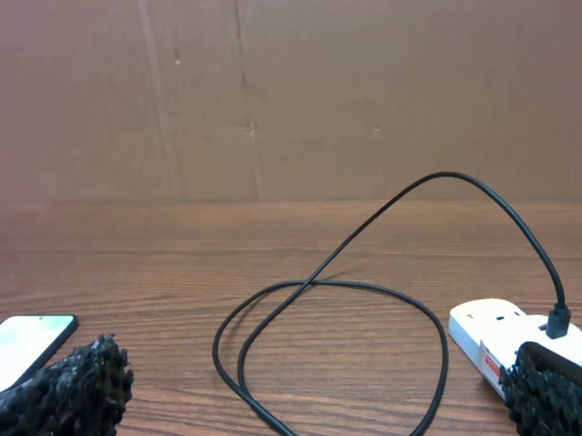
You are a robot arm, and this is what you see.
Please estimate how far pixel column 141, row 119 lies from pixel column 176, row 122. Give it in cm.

approx 5.8 centimetres

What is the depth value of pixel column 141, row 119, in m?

The camera is 0.641 metres from pixel column 141, row 119.

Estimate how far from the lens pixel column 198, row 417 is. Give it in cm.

Roughly 29.7 centimetres from the viewpoint.

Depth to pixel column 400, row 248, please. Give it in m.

Close to 0.483 metres.

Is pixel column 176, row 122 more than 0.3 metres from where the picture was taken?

Yes

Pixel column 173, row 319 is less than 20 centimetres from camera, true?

No

